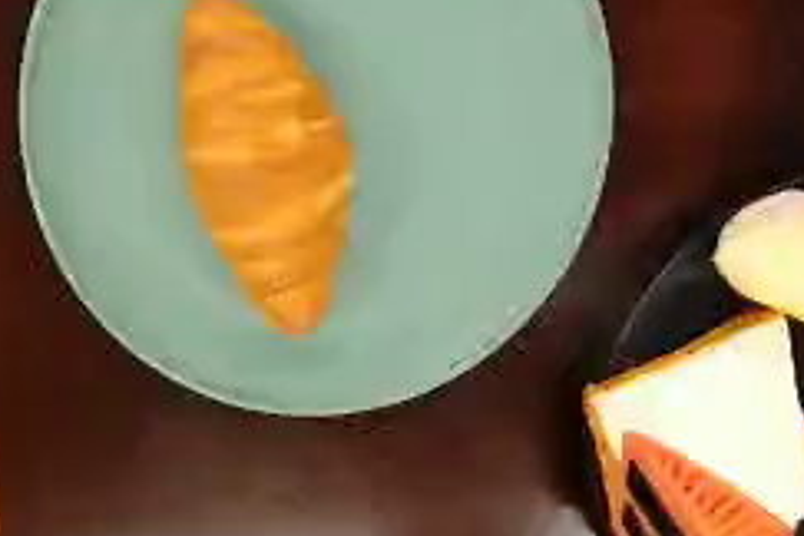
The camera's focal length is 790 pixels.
- Which side should I shove the bread slice at pixel (726, 415) from, left or right, so it slides out of the frame across the closer side edge?
= left
- Which would need a bigger patch of clear table to be put down, the green plate at pixel (481, 117) or the croissant at pixel (266, 163)?
= the green plate
- Does the right side of the frame lie nearer to the croissant at pixel (266, 163) than the left side does?
= no
- Suppose the right arm holds the green plate at pixel (481, 117) and the left arm holds the croissant at pixel (266, 163), each across its width. Which arm has its fingers closer together, left arm or right arm?
= left arm
- Reading across the image the way English is read, which one comes earlier, the croissant at pixel (266, 163) or the bread slice at pixel (726, 415)?
= the croissant
